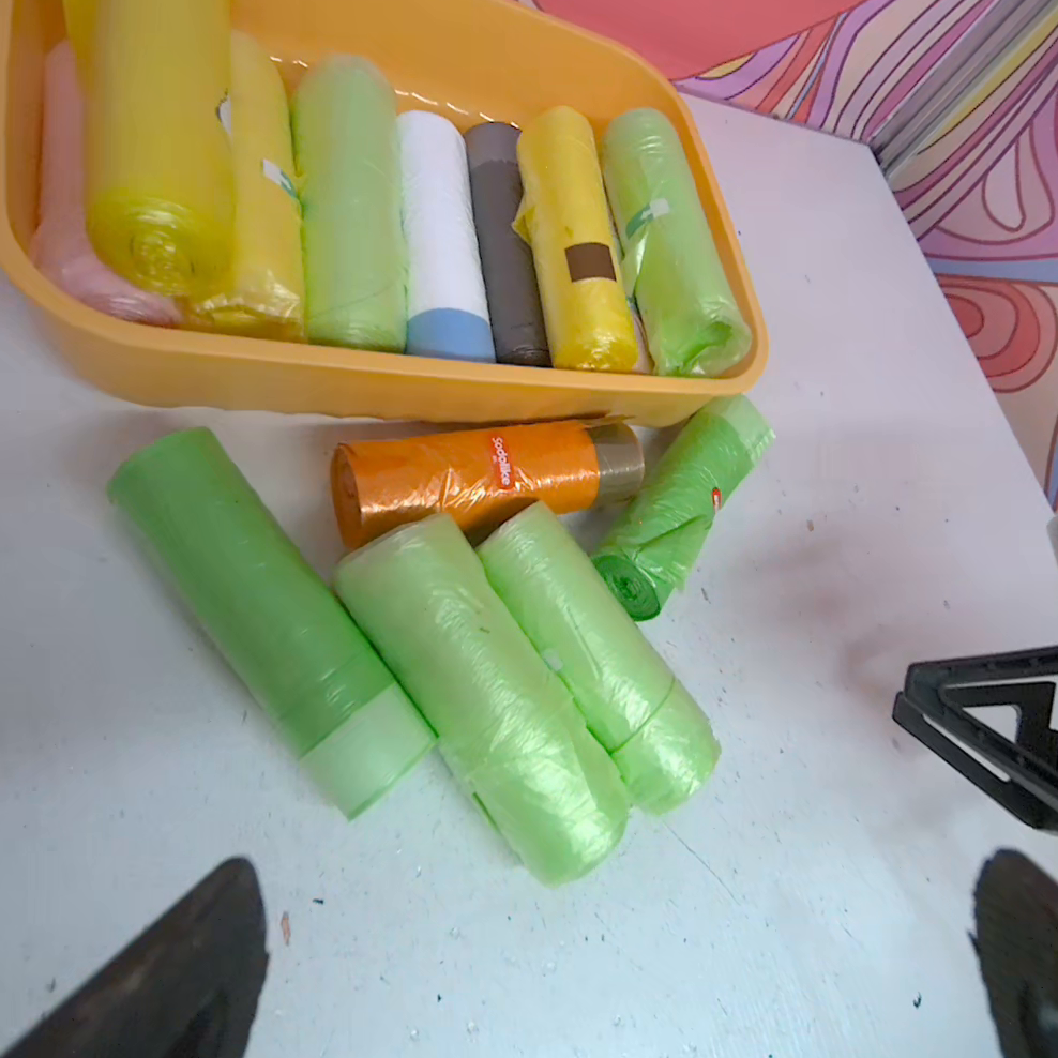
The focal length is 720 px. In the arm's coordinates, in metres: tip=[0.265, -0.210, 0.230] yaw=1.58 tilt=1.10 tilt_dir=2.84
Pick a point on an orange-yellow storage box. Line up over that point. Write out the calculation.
Orange-yellow storage box: at (359, 384)
Where the gripper would land: (303, 936)
Offset right in the image ≈ -0.026 m (measured in the arm's xy plane; from this camera angle, the point appears right of the landing spot)
Offset up in the image ≈ 0.179 m
Image right, in the arm's axes = (cos(yaw), sin(yaw)) = (cos(1.58), sin(1.58)) = (-0.009, 1.000)
Image up, in the arm's axes = (-sin(yaw), cos(yaw)) = (-1.000, -0.009)
Move = offset right × image right + offset up × image up = -0.026 × (-0.009, 1.000) + 0.179 × (-1.000, -0.009) = (-0.179, -0.028) m
New position = tip + move = (0.265, -0.210) + (-0.179, -0.028) = (0.086, -0.238) m
Distance to move = √((-0.179)² + (-0.028)²) = 0.181 m
Lined up before moving (within 0.02 m)? 0.181 ≥ 0.02, so no
